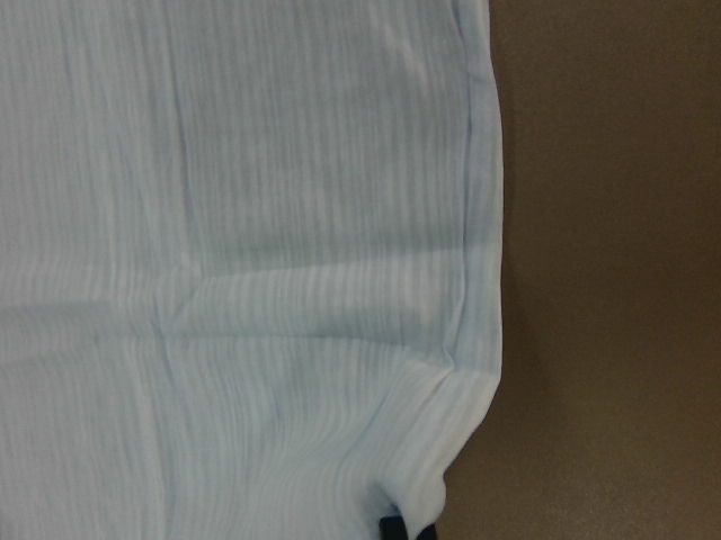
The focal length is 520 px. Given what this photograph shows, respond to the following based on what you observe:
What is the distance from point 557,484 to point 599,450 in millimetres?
22

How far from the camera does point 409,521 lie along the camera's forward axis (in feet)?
0.55

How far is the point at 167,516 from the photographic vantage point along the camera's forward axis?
0.24m

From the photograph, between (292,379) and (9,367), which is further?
(9,367)

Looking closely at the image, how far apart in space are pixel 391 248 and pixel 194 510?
0.485 feet

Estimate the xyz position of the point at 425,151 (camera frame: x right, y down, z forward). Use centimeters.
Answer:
(2.4, -4.5, 20.0)

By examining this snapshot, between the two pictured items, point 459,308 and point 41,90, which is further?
point 41,90

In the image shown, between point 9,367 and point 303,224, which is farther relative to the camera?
point 9,367

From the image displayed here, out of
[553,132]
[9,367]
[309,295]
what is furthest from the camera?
[9,367]

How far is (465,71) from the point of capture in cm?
19.4

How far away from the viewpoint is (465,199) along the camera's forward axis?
198 millimetres

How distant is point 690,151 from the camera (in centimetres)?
18.7

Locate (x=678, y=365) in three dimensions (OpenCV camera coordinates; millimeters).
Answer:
(119, 36, 195)

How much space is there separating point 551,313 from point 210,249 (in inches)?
5.51

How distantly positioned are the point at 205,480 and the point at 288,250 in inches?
4.35

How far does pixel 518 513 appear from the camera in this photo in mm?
211

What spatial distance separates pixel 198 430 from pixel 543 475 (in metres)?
0.15

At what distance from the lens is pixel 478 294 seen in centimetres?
20.1

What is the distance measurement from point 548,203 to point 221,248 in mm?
132

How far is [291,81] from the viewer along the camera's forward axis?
206mm

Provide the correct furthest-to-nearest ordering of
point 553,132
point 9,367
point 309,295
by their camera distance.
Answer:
1. point 9,367
2. point 309,295
3. point 553,132

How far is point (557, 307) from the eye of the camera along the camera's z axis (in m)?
0.20

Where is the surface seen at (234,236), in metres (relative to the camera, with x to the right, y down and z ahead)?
(-0.053, -0.013, 0.216)
